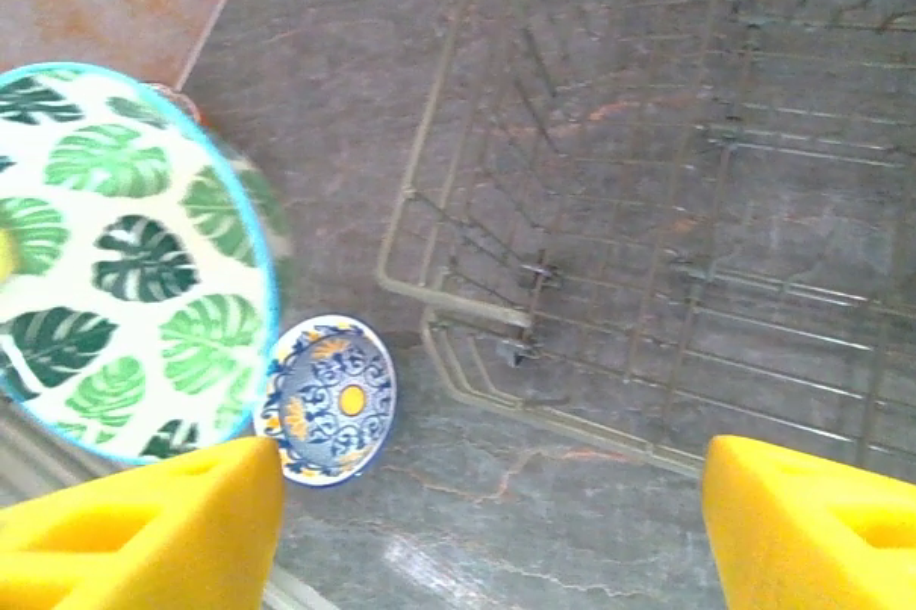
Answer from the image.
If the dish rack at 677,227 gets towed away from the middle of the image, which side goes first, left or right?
right
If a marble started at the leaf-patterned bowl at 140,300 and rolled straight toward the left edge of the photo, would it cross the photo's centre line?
no
